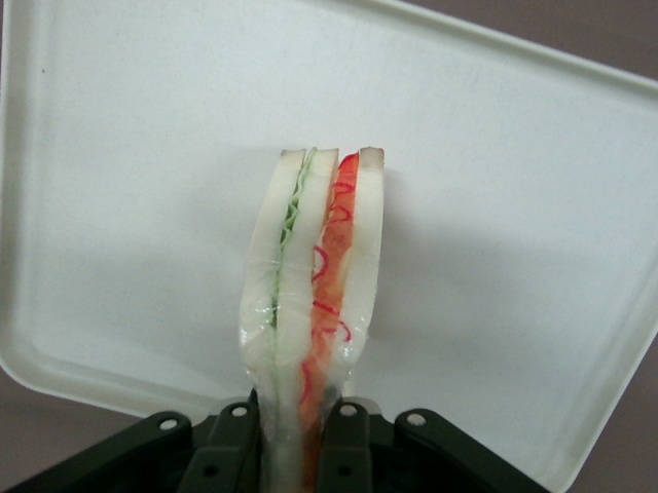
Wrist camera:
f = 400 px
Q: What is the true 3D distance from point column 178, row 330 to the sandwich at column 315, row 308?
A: 15.3 centimetres
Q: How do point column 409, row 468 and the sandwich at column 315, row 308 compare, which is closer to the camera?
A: point column 409, row 468
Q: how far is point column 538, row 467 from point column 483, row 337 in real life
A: 10.8 centimetres
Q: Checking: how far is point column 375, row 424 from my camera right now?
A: 11.7 centimetres
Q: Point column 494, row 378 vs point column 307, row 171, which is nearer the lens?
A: point column 307, row 171
